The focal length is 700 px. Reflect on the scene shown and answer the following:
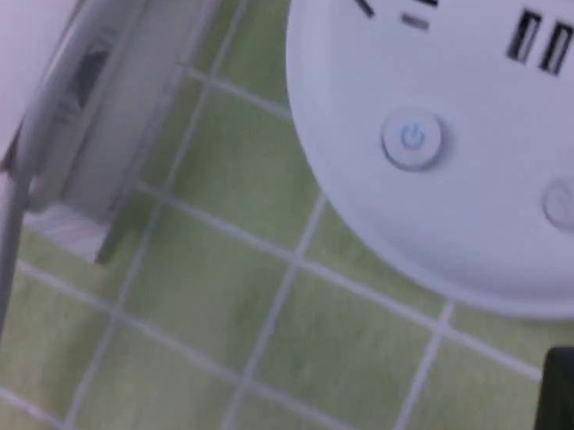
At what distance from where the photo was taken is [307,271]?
0.214 metres

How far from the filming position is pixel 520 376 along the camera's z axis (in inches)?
7.89

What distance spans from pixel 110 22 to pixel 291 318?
100 mm

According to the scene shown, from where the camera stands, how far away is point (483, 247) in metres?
0.175

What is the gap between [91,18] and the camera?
0.191 meters

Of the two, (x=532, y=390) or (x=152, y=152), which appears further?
(x=152, y=152)

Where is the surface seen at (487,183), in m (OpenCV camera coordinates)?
(0.050, -0.008, 0.174)

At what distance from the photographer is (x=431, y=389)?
20.5cm

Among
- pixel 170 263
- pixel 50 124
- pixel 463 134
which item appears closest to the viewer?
pixel 463 134

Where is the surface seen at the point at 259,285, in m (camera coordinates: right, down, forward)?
(-0.008, 0.022, 0.217)

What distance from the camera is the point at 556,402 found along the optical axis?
9.5cm

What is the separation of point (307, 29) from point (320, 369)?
0.099m

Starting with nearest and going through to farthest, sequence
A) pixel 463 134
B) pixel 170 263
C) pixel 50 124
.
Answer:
1. pixel 463 134
2. pixel 50 124
3. pixel 170 263

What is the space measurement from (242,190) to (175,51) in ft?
0.157

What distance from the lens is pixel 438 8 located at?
17.9cm

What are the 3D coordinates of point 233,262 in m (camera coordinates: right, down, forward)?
(-0.016, 0.015, 0.218)

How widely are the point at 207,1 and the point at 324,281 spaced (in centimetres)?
9.4

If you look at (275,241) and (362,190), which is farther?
(275,241)

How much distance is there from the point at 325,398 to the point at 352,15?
11.1 centimetres

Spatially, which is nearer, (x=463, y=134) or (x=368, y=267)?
(x=463, y=134)

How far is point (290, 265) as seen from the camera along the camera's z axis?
0.705 feet

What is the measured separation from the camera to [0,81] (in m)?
0.195
